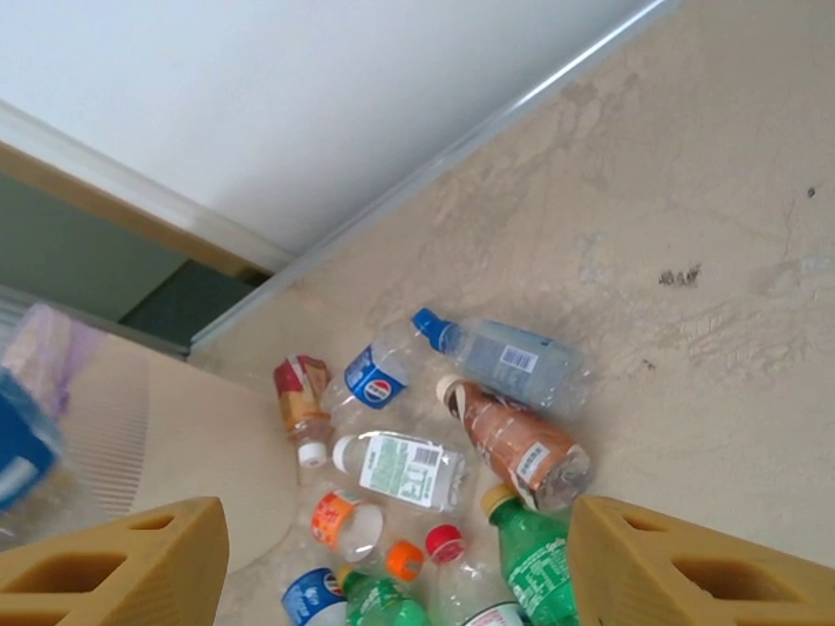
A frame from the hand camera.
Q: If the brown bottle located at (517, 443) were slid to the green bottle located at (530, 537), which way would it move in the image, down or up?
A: down
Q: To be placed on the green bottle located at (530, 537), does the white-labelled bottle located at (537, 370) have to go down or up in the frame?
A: down
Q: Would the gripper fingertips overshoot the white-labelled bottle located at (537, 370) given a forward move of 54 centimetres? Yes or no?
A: yes
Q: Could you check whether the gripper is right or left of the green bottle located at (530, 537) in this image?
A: left
